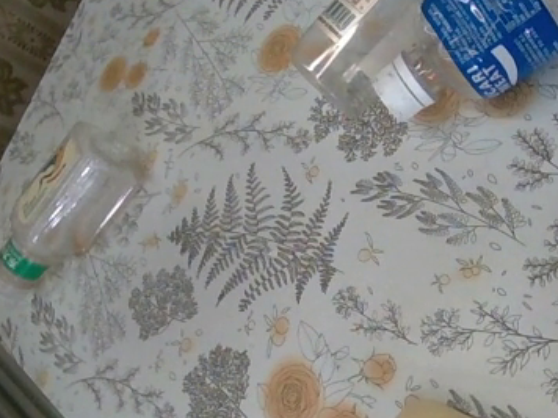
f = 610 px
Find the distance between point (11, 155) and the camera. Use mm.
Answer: 681mm
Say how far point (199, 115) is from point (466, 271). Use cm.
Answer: 26.6cm
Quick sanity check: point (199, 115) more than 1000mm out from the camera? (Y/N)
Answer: N
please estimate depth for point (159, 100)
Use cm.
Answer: 53.6cm
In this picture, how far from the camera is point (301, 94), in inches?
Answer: 16.8in
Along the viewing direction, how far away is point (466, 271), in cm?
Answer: 30.4cm
